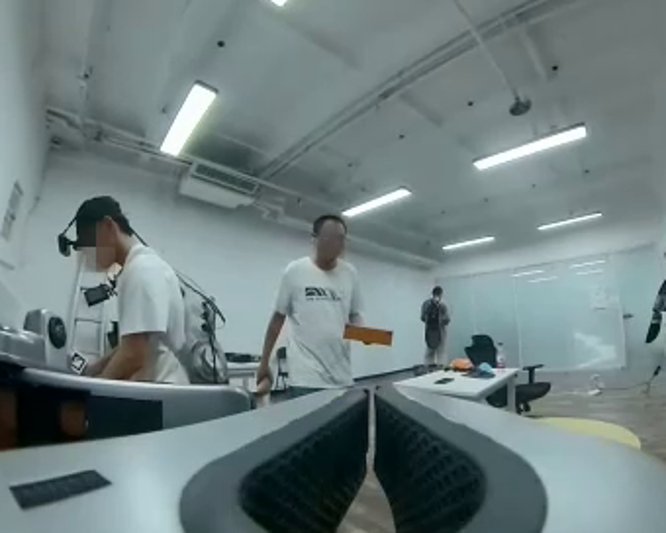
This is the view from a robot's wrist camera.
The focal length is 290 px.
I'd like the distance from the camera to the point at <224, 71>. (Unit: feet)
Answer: 8.5 feet
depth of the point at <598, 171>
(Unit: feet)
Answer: 14.1 feet
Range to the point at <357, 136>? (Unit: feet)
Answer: 13.1 feet
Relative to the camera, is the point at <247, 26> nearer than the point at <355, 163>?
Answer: Yes
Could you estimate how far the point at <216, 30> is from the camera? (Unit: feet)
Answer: 6.8 feet
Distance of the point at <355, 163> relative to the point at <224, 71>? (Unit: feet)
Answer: 8.6 feet
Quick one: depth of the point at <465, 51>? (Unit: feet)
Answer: 6.9 feet
